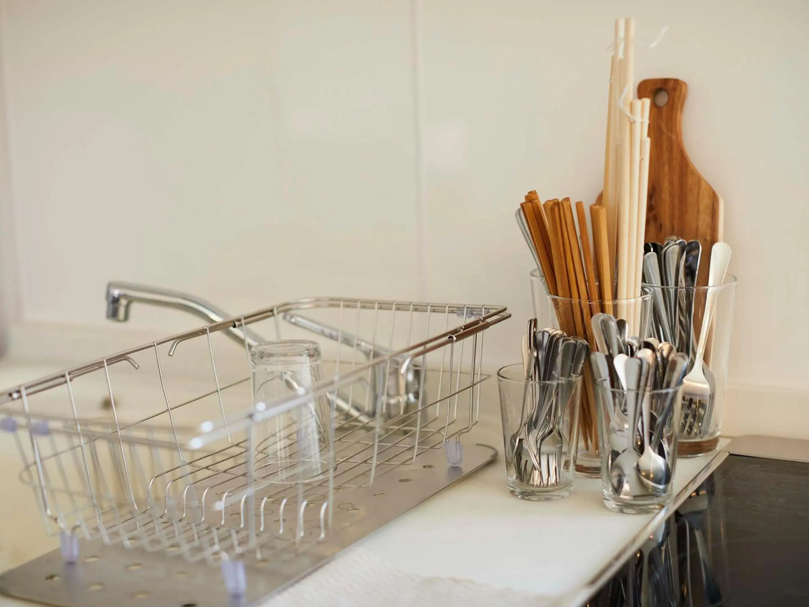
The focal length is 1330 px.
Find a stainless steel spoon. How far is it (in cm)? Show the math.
Position in the image: (650, 456)
Endpoints: (645, 348), (656, 494)
Apparent size = sqrt((656 - 645)**2 + (494 - 348)**2) = 146 px
True size ~ 12.1 cm
Distance from the camera = focal length * true size / apparent size = 1330 * 12.1 / 146 = 110.2 cm
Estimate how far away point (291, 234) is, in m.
1.533
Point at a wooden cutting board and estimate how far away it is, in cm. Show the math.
Position in the image: (678, 176)
Endpoints: (655, 77), (702, 285)
Apparent size = sqrt((702 - 655)**2 + (285 - 77)**2) = 213 px
True size ~ 19.8 cm
Distance from the camera = focal length * true size / apparent size = 1330 * 19.8 / 213 = 123.6 cm
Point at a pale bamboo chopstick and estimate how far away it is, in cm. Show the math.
Position in the image: (613, 138)
Endpoints: (613, 261), (620, 18)
Apparent size = sqrt((620 - 613)**2 + (261 - 18)**2) = 243 px
True size ~ 21.4 cm
Distance from the camera = focal length * true size / apparent size = 1330 * 21.4 / 243 = 117.1 cm
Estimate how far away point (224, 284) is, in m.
1.606
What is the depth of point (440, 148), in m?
1.394
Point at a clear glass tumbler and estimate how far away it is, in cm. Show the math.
Position in the image: (581, 328)
Endpoints: (586, 300), (594, 477)
Apparent size = sqrt((594 - 586)**2 + (477 - 300)**2) = 177 px
True size ~ 15.5 cm
Distance from the camera = focal length * true size / apparent size = 1330 * 15.5 / 177 = 116.5 cm
